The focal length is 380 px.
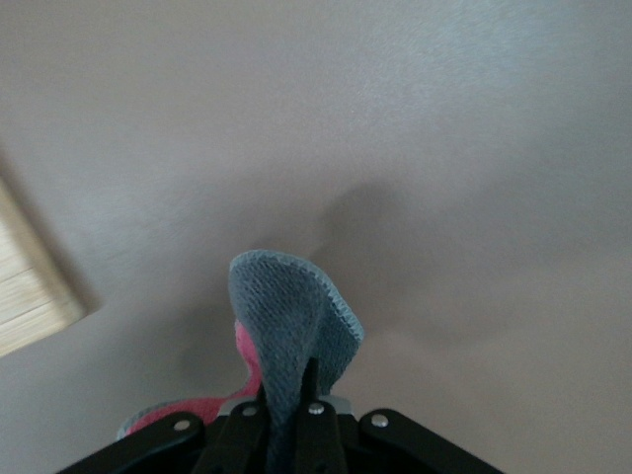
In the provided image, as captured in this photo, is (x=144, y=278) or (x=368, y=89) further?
(x=144, y=278)

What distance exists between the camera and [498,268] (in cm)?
23.2

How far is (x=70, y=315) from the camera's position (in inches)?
9.83

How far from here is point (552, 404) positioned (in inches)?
9.93

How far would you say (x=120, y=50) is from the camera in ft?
0.708

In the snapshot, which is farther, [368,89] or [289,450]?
[368,89]

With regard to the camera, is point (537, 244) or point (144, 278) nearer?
point (537, 244)

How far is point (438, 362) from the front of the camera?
0.250 m

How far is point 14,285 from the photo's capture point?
24.3 centimetres

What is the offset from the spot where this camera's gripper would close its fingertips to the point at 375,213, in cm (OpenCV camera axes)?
(4.5, -7.5, 6.5)

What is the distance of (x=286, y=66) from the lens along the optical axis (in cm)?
21.2

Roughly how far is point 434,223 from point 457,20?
0.363ft

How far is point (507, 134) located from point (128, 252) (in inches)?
9.46

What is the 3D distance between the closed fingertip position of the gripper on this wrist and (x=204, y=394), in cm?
13.4

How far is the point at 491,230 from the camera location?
22.7 centimetres

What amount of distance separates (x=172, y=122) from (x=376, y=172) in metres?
0.123

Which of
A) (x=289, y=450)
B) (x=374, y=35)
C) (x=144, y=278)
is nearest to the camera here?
(x=289, y=450)

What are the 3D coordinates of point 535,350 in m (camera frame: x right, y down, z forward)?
(0.140, 0.072, 0.244)

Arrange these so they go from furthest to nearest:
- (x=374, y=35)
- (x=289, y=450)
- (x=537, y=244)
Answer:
(x=537, y=244) → (x=374, y=35) → (x=289, y=450)

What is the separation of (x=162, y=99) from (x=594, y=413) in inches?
13.36

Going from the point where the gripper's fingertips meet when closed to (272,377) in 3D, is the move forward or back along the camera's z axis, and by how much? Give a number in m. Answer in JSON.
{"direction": "back", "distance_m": 0.039}

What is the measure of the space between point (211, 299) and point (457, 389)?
6.84 inches

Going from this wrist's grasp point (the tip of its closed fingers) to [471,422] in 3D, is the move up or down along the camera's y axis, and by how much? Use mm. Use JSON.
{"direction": "down", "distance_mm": 66}

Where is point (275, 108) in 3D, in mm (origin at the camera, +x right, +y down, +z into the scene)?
(-25, -75, 218)

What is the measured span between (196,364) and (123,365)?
5.2 centimetres

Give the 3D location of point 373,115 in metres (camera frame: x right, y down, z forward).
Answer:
(0.031, -0.070, 0.216)

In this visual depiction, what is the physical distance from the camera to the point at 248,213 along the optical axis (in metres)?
0.234
